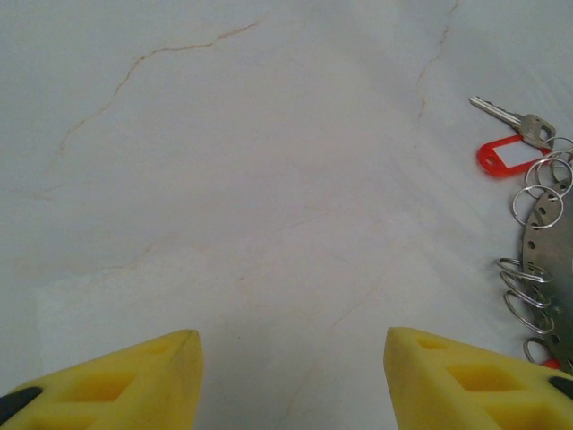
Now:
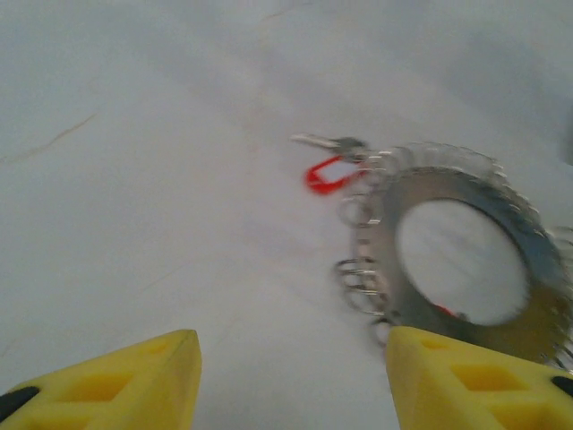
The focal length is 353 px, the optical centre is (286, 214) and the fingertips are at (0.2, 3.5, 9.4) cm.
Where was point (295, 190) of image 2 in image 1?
[464, 165]
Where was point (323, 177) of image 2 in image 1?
[497, 158]
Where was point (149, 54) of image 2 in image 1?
out of view
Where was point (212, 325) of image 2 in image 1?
[347, 289]
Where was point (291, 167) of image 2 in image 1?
[462, 137]
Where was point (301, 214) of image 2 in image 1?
[466, 193]
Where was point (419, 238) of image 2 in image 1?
out of view
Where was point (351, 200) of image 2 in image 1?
[525, 192]
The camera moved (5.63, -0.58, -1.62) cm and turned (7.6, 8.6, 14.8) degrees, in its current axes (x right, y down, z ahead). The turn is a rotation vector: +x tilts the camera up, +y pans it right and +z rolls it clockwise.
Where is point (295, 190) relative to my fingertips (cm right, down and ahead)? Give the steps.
Same point in image 1: (464, 165)
Lens distortion: small
Corrected for the turn = (464, 165) rotated by (-7.6, -8.6, -14.8) degrees = (389, 179)
Parallax in x = 389 - 295 = 94 px
Pixels from centre = 389 - 286 = 103 px
Depth = (focal length * move right - pixels from centre * move ahead) / parallax = (353 * 5.63 - 103 * (-1.62)) / 94 = (1987.39 - (-166.86)) / 94 = 2154.25 / 94 = 22.9 cm
Right of the camera = (x - centre x) * depth / focal length = (295 - 286) * 22.9 / 353 = 0.6 cm
Down from the camera = (y - centre y) * depth / focal length = (190 - 214) * 22.9 / 353 = -1.6 cm
From the fingertips = (right, down, depth) - fingertips = (0.6, -1.6, 22.9) - (0.2, 3.5, 9.4) = (0.4, -5.1, 13.5) cm
Between the fingers? no
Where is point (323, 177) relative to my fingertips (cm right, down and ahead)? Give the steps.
Same point in image 1: (497, 158)
Lens distortion: small
Corrected for the turn = (497, 158) rotated by (-7.6, -8.6, -14.8) degrees = (415, 166)
Parallax in x = 415 - 323 = 92 px
Pixels from centre = 415 - 286 = 129 px
Depth = (focal length * move right - pixels from centre * move ahead) / parallax = (353 * 5.63 - 129 * (-1.62)) / 92 = (1987.39 - (-208.98)) / 92 = 2196.37 / 92 = 23.9 cm
Right of the camera = (x - centre x) * depth / focal length = (323 - 286) * 23.9 / 353 = 2.5 cm
Down from the camera = (y - centre y) * depth / focal length = (177 - 214) * 23.9 / 353 = -2.5 cm
From the fingertips = (right, down, depth) - fingertips = (2.5, -2.5, 23.9) - (0.2, 3.5, 9.4) = (2.3, -6.0, 14.5) cm
Between the fingers? no
